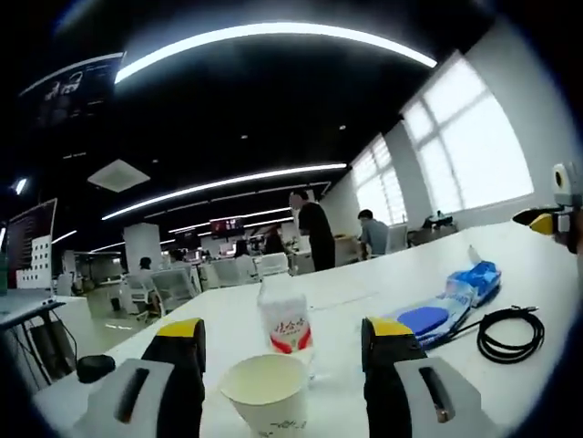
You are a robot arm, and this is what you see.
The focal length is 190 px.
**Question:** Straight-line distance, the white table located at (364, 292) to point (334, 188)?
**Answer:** approx. 5881 mm

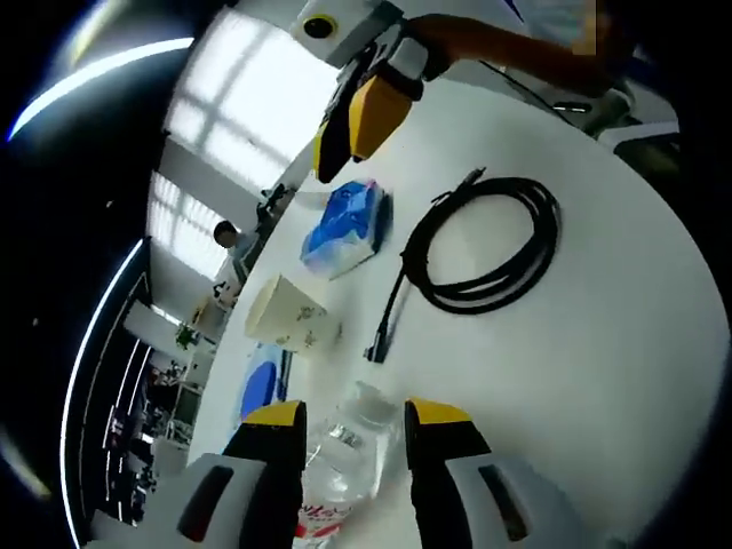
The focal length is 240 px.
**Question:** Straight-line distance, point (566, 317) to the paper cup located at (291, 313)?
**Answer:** approx. 212 mm

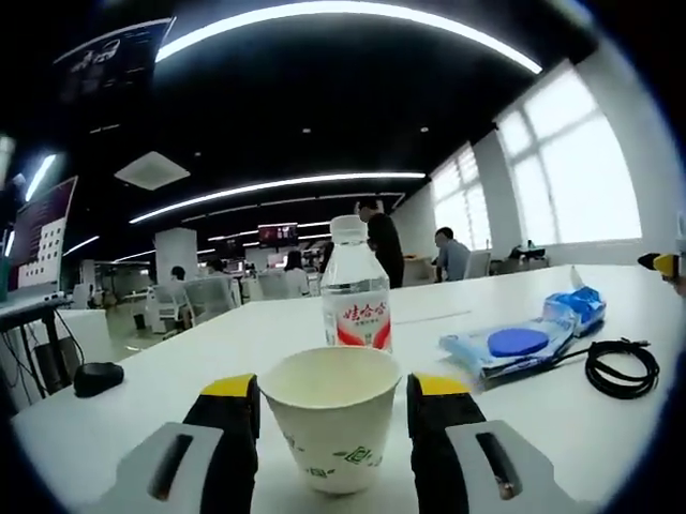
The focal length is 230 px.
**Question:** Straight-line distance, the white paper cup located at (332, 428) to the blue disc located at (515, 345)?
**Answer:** approx. 270 mm

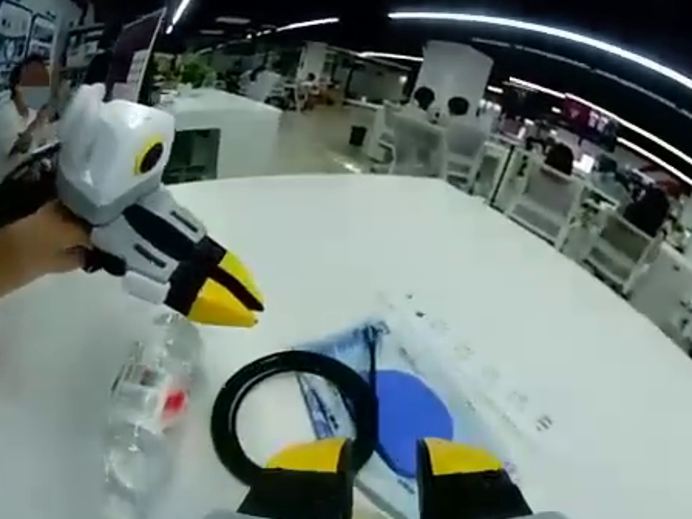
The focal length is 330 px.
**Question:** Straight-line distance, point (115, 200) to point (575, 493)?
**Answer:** approx. 442 mm

